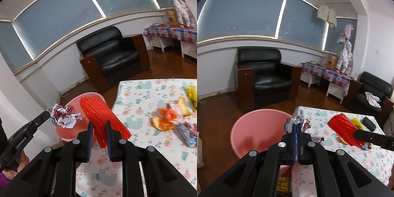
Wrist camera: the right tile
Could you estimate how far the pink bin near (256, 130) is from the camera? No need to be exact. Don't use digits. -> thirty-three centimetres
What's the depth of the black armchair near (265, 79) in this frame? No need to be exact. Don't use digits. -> one hundred twenty-one centimetres
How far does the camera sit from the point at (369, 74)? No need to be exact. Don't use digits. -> one hundred fifty-three centimetres
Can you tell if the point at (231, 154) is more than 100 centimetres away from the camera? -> no
